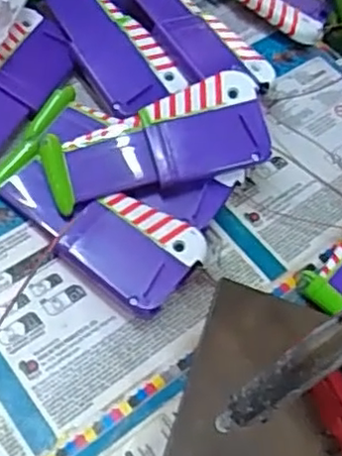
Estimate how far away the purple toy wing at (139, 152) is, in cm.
34.5
